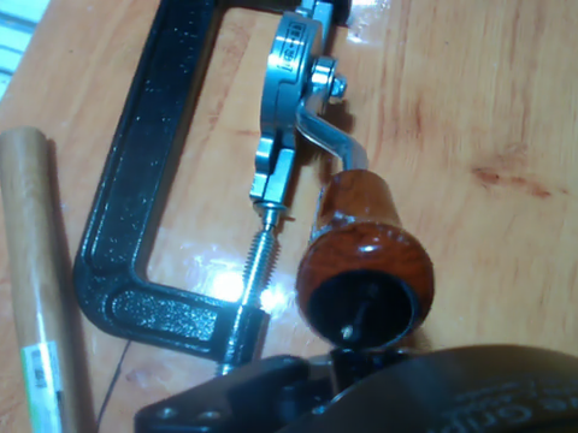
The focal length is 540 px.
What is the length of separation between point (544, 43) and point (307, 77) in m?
0.19

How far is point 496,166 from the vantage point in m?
0.38

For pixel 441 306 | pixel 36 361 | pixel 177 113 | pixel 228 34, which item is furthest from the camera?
pixel 228 34

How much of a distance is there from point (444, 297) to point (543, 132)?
13.3 centimetres

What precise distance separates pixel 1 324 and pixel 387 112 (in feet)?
1.00

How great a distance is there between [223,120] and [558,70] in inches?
9.31

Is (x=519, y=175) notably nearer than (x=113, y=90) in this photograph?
Yes

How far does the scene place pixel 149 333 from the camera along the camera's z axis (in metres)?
0.34

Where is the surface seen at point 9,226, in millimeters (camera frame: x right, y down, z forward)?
(-186, 7, 354)

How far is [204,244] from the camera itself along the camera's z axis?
1.216 ft

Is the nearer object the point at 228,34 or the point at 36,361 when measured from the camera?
the point at 36,361

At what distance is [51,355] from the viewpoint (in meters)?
0.33

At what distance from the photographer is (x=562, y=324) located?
34.9 centimetres

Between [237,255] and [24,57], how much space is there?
0.23 m

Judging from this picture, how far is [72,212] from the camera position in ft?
1.25

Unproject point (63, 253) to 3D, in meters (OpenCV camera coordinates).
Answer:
(-0.157, 0.026, 0.373)

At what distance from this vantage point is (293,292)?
0.36 metres

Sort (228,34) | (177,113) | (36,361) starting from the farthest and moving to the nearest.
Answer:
(228,34), (177,113), (36,361)

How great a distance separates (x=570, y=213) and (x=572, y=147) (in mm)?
46

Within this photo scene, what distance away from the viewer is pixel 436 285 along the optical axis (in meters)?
0.36

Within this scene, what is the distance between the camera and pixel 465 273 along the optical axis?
1.178 feet

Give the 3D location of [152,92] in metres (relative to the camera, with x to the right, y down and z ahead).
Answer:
(-0.098, -0.089, 0.386)
